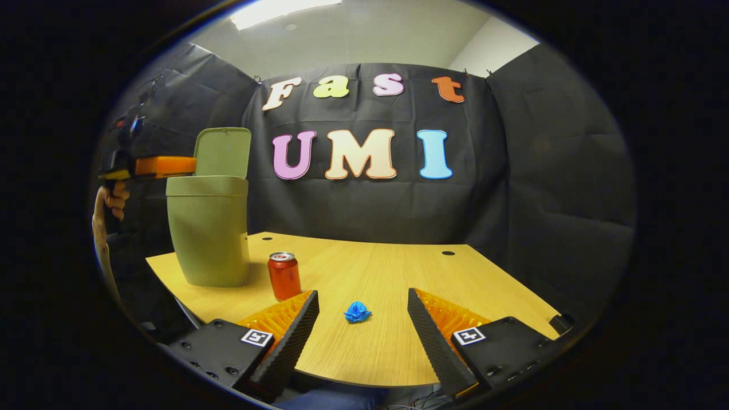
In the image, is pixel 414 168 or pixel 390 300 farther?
pixel 414 168

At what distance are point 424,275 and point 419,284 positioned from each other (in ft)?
0.207

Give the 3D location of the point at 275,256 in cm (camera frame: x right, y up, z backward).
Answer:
(-16.0, -10.1, -29.7)

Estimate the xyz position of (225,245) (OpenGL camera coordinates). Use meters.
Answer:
(-0.294, -0.088, -0.310)

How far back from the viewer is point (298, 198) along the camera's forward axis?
0.955 meters

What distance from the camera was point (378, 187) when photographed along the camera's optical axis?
2.835 ft

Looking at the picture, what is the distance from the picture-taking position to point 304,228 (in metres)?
0.950

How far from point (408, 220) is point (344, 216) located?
30.1 cm

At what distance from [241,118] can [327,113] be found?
81.5 cm

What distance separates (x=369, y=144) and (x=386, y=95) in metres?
0.375

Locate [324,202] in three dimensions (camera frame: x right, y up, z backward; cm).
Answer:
(-19.8, 1.8, -92.2)

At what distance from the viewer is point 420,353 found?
6.51 inches

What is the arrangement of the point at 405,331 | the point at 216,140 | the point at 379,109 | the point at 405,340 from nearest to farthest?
1. the point at 405,340
2. the point at 405,331
3. the point at 216,140
4. the point at 379,109

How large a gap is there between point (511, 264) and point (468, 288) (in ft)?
1.847

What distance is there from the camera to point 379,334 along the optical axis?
0.219 metres

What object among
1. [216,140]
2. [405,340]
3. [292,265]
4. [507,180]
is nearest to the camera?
[405,340]

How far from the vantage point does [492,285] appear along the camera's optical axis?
359mm

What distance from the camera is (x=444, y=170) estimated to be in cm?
80.0

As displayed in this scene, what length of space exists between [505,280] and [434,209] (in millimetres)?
492

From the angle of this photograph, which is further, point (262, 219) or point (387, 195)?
point (262, 219)

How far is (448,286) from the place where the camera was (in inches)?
15.08

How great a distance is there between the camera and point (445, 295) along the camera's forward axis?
33.9 centimetres

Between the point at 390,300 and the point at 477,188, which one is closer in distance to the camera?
the point at 390,300
